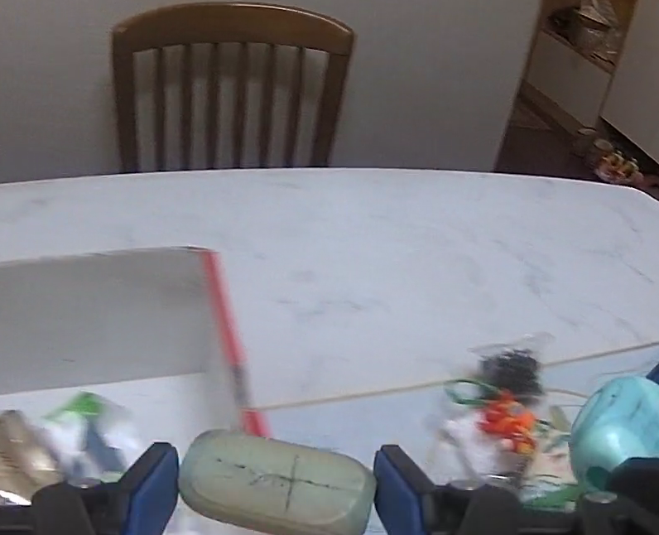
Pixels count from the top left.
[request] Give the 3D distance separating pixel (514, 407) and pixel (242, 310).
A) 447 millimetres
B) 917 millimetres
C) 218 millimetres
[reply] C
[request] How far away does pixel (505, 479) sit from the point where this was shot?
A) 264 millimetres
B) 377 millimetres
[reply] B
[request] Which has the larger distance to the camera, pixel (514, 407) or pixel (319, 37)?
A) pixel (514, 407)
B) pixel (319, 37)
[reply] B
[request] What distance is pixel (560, 98) from the camera at?
A) 672 millimetres
B) 2896 millimetres
C) 6012 millimetres
D) 1395 millimetres
[reply] B
[request] Give me the depth of pixel (122, 217).
A) 315 millimetres
B) 949 millimetres
C) 547 millimetres
[reply] C
[request] At what distance from the camera does pixel (242, 310) appear?
A) 261 millimetres
B) 879 millimetres
C) 479 millimetres
[reply] C
[request] Depth of pixel (513, 421) from the viewer?
A) 382 millimetres
B) 222 millimetres
C) 1129 millimetres
D) 656 millimetres
[reply] A
[request] How far are pixel (513, 421) and pixel (319, 37) from each other?
A) 511 millimetres
B) 890 millimetres
[reply] B
